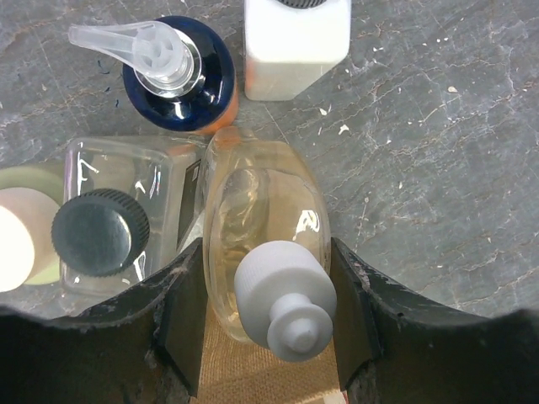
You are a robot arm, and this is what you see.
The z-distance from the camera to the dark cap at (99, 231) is 5 inches.
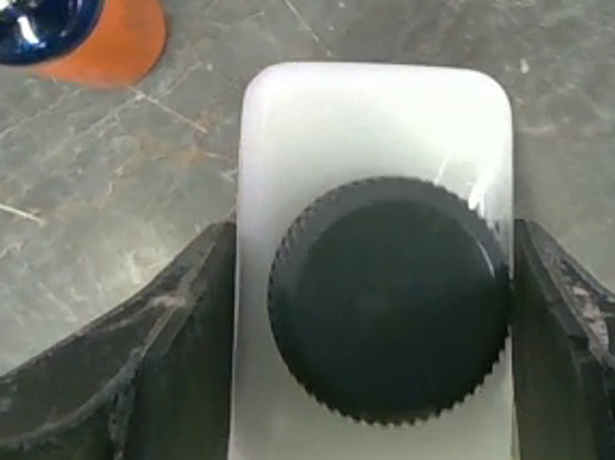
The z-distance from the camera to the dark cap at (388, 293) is 5 inches.
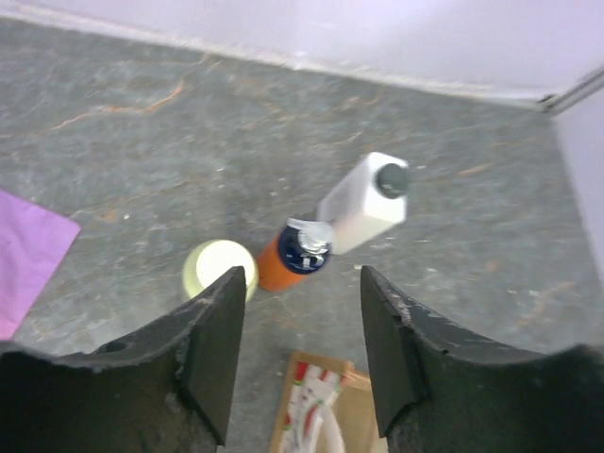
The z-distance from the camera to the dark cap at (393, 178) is 15 inches.
